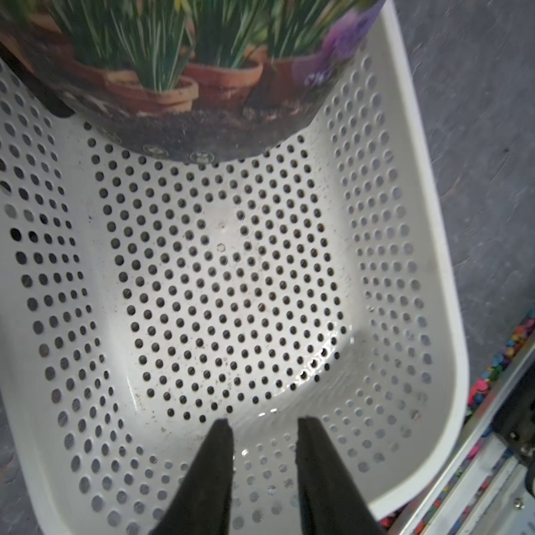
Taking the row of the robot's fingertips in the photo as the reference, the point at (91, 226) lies above it.
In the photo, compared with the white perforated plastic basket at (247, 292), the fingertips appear lower.
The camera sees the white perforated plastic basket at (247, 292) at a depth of 0.240 m.
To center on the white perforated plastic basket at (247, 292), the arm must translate left.
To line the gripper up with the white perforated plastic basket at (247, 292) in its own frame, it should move 0.011 m to the left and 0.039 m down.
